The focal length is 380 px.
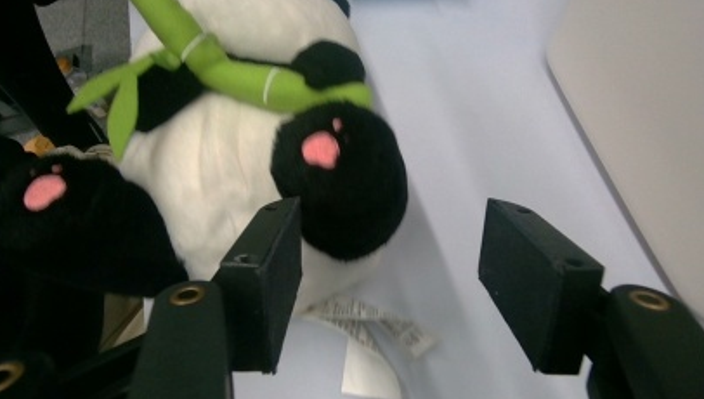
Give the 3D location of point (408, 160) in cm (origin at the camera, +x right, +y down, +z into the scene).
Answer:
(4.1, -2.8, 27.2)

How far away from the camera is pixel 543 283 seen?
2.96 inches

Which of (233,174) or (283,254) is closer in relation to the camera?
(283,254)

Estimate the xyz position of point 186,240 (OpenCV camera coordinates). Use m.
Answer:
(-0.069, 0.017, 0.157)

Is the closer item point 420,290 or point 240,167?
point 240,167

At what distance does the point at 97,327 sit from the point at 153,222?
0.807 ft

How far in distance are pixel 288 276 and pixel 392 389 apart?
0.495 ft

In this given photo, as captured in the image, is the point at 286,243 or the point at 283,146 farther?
the point at 283,146

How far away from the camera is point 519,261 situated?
0.086 meters

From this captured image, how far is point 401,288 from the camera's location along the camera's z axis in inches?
9.08

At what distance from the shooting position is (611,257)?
0.233 metres

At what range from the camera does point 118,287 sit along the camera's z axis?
0.153 meters

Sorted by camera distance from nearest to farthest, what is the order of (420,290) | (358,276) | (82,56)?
(358,276) → (420,290) → (82,56)

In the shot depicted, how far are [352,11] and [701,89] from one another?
269 millimetres

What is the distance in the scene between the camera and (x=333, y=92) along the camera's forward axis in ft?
0.530

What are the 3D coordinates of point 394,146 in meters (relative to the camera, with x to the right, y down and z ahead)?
(0.015, -0.019, 0.133)

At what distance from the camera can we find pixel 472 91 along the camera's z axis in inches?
11.76

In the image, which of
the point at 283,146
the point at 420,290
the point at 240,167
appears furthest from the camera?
the point at 420,290

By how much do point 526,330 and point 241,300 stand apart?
0.200ft

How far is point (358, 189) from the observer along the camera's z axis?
0.125 metres

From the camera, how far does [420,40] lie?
32.7 cm

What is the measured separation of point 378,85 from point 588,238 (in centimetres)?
18.7

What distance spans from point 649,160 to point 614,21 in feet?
0.275
